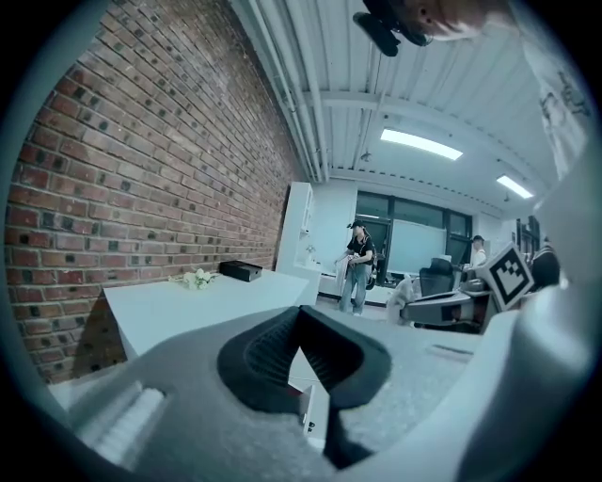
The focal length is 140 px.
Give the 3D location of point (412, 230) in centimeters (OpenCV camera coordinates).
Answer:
(277.1, -18.1, 299.1)

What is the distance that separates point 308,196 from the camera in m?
2.00

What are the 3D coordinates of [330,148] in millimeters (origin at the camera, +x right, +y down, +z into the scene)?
(559, -1644, 2346)

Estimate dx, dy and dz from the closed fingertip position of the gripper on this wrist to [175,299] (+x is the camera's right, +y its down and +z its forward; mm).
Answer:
(-513, 199, 330)

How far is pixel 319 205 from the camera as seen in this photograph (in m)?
3.04

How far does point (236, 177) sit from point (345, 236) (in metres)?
2.43

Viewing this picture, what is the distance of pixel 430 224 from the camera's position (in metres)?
2.90

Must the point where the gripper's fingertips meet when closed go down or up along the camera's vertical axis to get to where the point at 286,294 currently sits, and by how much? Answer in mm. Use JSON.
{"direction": "down", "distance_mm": 300}

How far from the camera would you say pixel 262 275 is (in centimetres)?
116.5

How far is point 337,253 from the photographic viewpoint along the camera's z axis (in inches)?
112.79

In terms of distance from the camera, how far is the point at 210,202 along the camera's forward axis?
0.79 m

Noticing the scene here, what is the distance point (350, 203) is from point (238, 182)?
2523 mm

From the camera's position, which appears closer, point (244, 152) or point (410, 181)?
point (244, 152)

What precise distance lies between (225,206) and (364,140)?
2.34 meters

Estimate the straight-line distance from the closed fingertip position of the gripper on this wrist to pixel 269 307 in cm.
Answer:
60.4

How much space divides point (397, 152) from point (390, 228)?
1.72m

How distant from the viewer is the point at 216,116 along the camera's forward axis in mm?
630

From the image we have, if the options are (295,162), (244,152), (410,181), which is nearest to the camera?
(244,152)

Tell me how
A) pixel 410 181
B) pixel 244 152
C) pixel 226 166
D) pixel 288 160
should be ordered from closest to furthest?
1. pixel 226 166
2. pixel 244 152
3. pixel 288 160
4. pixel 410 181

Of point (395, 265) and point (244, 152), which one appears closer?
point (244, 152)

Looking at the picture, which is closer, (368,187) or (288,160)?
(288,160)

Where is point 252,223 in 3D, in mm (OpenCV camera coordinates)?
(-449, -131, 1300)

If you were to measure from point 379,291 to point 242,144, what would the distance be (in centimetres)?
329.6

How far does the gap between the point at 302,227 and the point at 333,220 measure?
125.4 centimetres

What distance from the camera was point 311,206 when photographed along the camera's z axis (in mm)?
2387

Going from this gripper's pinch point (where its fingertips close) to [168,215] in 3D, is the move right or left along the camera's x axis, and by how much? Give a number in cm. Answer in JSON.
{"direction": "left", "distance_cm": 64.2}

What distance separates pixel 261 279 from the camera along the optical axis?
105.1 cm
